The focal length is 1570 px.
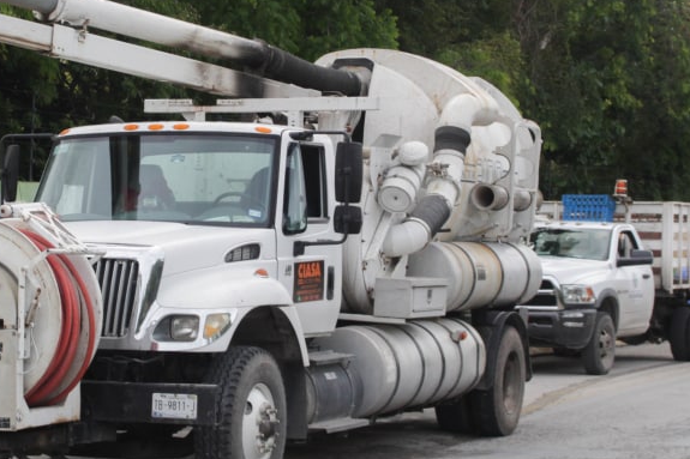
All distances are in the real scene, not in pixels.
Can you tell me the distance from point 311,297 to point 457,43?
960 inches

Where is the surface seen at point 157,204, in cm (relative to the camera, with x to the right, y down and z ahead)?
(-138, -18, 1155)

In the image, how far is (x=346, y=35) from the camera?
26930 mm

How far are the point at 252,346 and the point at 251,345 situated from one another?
10 cm

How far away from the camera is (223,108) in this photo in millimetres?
13056

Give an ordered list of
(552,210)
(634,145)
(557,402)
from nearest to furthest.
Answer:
(557,402) < (552,210) < (634,145)

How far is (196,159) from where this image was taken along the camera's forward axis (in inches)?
459

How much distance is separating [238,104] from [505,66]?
69.5 ft

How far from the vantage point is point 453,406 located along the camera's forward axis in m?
15.2

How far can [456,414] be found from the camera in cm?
1528

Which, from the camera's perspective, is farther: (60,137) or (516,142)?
(516,142)

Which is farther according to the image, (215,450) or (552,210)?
(552,210)

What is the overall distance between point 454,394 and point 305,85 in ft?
10.0

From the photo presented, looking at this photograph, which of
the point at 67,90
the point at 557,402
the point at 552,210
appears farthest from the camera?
the point at 552,210

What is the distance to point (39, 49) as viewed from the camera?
37.5 feet

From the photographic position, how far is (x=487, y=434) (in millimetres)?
15218

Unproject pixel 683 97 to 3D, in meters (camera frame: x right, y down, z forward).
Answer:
(8.57, -3.36, 40.65)

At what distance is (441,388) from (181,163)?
3.46 metres

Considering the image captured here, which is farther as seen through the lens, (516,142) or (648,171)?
(648,171)

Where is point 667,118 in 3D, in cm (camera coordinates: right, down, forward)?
(826, -287, 4101)

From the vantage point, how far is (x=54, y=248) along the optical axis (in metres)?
9.98

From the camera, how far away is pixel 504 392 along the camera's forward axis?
15377 mm

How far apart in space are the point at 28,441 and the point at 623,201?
55.4 ft
